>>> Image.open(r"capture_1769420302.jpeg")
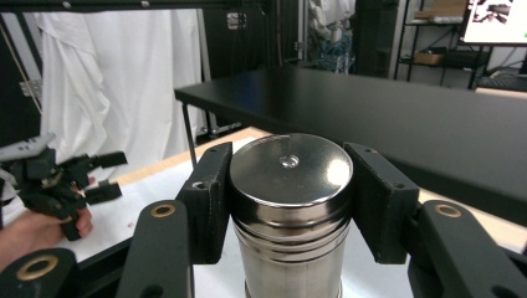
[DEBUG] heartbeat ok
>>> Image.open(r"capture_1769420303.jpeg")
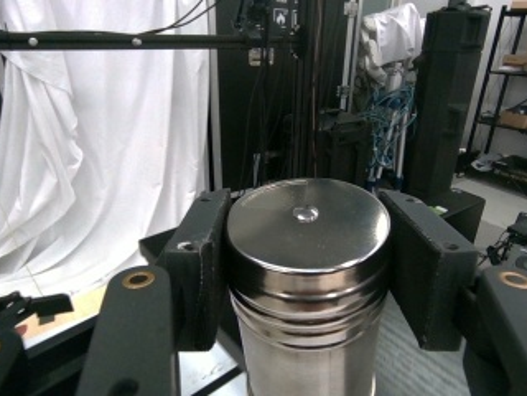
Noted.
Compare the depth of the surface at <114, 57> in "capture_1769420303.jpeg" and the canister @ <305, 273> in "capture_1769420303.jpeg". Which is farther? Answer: The surface at <114, 57> in "capture_1769420303.jpeg".
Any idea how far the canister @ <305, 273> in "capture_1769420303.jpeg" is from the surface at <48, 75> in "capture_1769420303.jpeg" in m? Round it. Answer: 1.69 metres.
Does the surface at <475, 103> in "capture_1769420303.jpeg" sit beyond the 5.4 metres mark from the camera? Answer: No.
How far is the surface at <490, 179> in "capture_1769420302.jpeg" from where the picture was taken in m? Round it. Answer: 0.14 metres.
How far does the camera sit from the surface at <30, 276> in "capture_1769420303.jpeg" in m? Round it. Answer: 1.61 metres.
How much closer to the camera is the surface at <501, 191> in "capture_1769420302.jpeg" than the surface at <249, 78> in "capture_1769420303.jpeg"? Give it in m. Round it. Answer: 1.84 metres.
